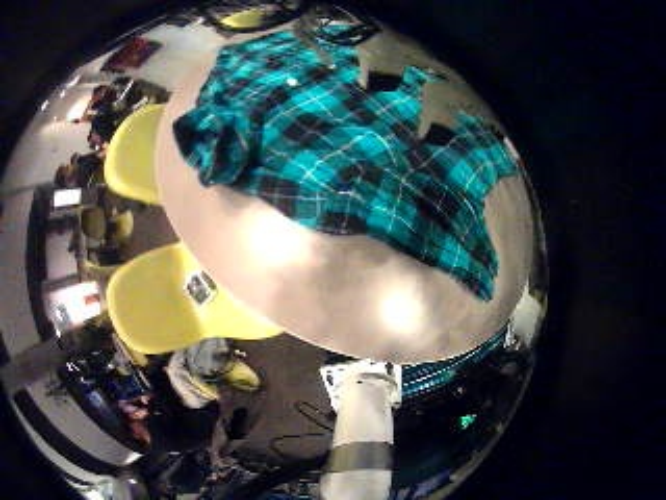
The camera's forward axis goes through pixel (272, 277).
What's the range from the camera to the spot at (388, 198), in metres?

The estimated depth of the spot at (388, 198) from the camera is 0.109 metres.

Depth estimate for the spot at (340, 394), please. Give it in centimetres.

The spot at (340, 394) has a depth from the camera of 21.9 centimetres.

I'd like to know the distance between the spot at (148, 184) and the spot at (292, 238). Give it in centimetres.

The spot at (148, 184) and the spot at (292, 238) sit about 47.6 centimetres from each other.

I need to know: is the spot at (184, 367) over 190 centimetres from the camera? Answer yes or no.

No

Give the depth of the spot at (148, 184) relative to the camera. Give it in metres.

The z-distance from the camera to the spot at (148, 184) is 0.335 metres.

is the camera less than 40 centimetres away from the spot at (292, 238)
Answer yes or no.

Yes

